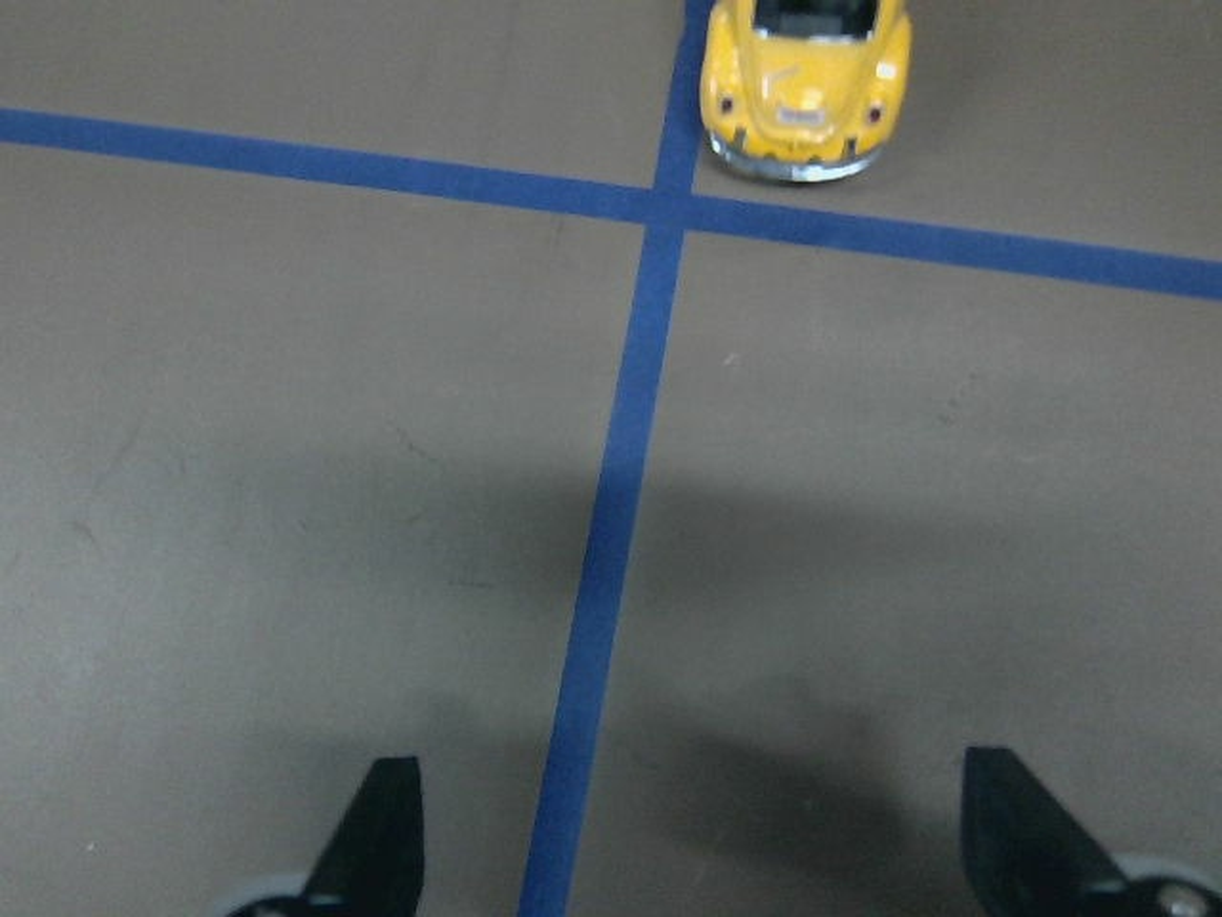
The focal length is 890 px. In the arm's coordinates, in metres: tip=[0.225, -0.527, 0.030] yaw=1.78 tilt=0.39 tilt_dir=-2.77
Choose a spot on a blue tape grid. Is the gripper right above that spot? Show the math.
Blue tape grid: at (663, 209)
Going straight down, the gripper lands at: (685, 766)
Offset right in the picture ≈ -0.001 m
Offset up in the picture ≈ 0.135 m
Picture right, in the arm's axes = (cos(yaw), sin(yaw)) = (cos(1.78), sin(1.78)) = (-0.208, 0.978)
Picture up, in the arm's axes = (-sin(yaw), cos(yaw)) = (-0.978, -0.208)
Move = offset right × picture right + offset up × picture up = -0.001 × (-0.208, 0.978) + 0.135 × (-0.978, -0.208) = (-0.132, -0.029) m
Goal = tip + move = (0.225, -0.527) + (-0.132, -0.029) = (0.093, -0.556) m
Distance to move = √((-0.132)² + (-0.029)²) = 0.135 m
Lined up (within 0.02 m)? 0.135 ≥ 0.02, so no
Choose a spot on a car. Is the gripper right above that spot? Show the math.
Car: at (804, 77)
Going straight down, the gripper lands at: (685, 766)
Offset right in the picture ≈ 0.033 m
Offset up in the picture ≈ 0.149 m
Picture right, in the arm's axes = (cos(yaw), sin(yaw)) = (cos(1.78), sin(1.78)) = (-0.208, 0.978)
Picture up, in the arm's axes = (-sin(yaw), cos(yaw)) = (-0.978, -0.208)
Move = offset right × picture right + offset up × picture up = 0.033 × (-0.208, 0.978) + 0.149 × (-0.978, -0.208) = (-0.153, 0.001) m
Goal = tip + move = (0.225, -0.527) + (-0.153, 0.001) = (0.072, -0.526) m
Distance to move = √((-0.153)² + 0.001²) = 0.153 m
Lined up (within 0.02 m)? 0.153 ≥ 0.02, so no
